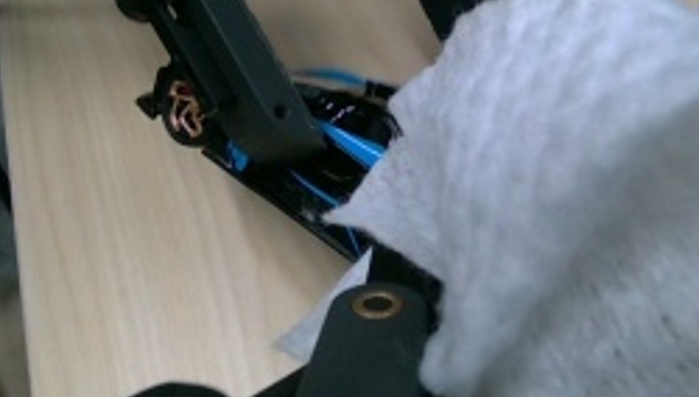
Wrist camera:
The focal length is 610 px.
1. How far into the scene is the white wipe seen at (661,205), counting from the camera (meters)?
0.057 m
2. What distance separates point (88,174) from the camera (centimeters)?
22.5 cm
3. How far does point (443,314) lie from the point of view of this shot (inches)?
2.8 in
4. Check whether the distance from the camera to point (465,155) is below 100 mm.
Yes
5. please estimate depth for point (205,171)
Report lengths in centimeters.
21.8 cm
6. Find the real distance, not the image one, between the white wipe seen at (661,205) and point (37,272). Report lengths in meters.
0.194 m
